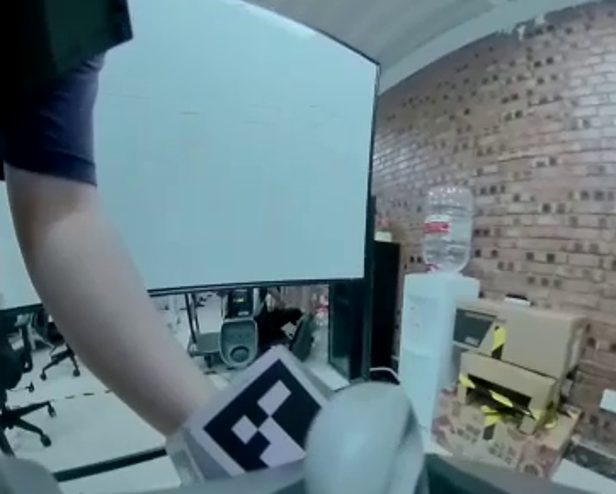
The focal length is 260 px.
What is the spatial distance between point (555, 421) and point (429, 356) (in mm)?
646

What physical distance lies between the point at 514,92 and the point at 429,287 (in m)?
1.196

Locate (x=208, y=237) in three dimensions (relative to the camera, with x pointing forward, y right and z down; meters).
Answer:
(0.695, -0.255, -0.029)

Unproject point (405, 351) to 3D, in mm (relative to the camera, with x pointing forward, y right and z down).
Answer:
(1203, 499, 545)

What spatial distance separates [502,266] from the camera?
106.4 cm

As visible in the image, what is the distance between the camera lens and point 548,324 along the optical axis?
1.923ft

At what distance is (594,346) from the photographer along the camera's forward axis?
0.565m

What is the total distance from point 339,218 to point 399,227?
3.734 feet

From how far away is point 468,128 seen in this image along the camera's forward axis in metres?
1.348

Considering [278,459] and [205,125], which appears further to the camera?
[205,125]

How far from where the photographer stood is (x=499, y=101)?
116.2 cm

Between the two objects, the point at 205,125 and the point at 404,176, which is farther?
the point at 404,176

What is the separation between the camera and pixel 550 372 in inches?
21.03

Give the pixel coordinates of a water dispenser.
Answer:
(436, 314)

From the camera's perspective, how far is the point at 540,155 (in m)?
0.928

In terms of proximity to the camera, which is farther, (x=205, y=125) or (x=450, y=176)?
(x=450, y=176)

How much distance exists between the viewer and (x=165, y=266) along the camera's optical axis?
64.4 cm

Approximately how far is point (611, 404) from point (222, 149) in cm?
168.8
